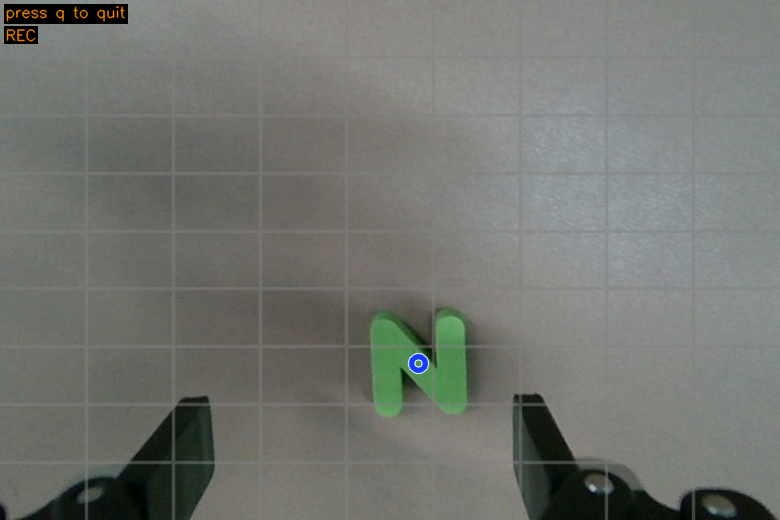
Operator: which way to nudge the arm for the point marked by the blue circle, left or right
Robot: Right
